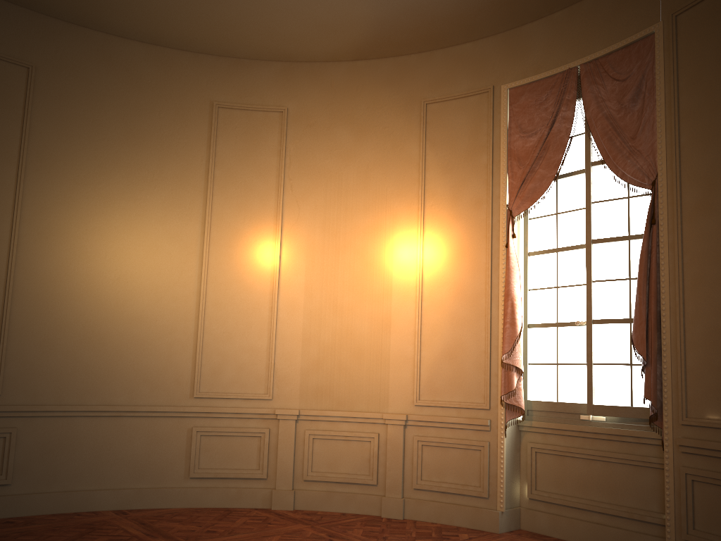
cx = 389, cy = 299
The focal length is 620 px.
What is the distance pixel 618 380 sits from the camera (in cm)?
459

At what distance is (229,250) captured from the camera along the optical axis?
5895 millimetres

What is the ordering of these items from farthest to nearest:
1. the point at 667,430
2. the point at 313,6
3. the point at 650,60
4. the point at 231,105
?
the point at 231,105 > the point at 313,6 > the point at 650,60 > the point at 667,430

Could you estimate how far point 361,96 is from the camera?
238 inches

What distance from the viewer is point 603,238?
4.78 metres

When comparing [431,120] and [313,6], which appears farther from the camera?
[431,120]

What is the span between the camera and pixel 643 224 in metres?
4.61

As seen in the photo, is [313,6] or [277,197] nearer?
[313,6]

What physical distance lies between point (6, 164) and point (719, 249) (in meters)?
5.45

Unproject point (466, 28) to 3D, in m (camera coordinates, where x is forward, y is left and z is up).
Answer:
(5.48, -0.68, 2.38)

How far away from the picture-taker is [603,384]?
4663mm

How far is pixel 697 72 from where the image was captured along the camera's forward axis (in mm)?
4121

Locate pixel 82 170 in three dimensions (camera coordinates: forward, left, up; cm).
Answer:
(554, 272, 115)

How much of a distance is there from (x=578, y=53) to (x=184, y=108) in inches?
142

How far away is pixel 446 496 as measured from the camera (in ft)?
17.3

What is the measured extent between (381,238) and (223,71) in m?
2.28

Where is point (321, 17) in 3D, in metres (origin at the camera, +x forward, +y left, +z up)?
(5.38, 0.58, 2.43)

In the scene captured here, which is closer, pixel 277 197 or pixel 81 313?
pixel 81 313

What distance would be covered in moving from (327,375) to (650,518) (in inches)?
114

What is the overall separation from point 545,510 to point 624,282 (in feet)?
6.32

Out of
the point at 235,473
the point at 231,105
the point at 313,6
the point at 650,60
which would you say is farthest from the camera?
the point at 231,105

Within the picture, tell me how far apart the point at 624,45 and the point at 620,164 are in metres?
0.93

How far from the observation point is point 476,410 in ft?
17.2
